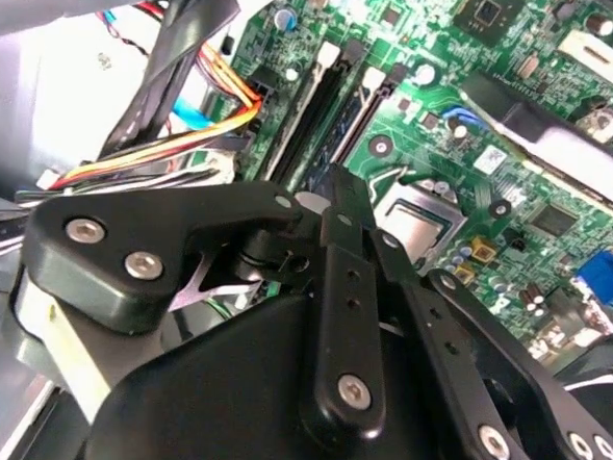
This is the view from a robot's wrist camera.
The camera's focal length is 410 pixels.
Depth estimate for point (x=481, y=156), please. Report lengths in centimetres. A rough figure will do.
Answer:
20 centimetres.
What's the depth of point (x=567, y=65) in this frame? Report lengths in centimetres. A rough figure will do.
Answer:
18 centimetres.
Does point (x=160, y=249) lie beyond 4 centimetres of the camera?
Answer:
Yes.
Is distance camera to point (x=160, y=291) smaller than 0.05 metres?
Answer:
No.
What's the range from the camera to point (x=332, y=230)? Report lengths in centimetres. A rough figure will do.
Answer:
12 centimetres.
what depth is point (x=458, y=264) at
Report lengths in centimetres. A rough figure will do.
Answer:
23 centimetres.
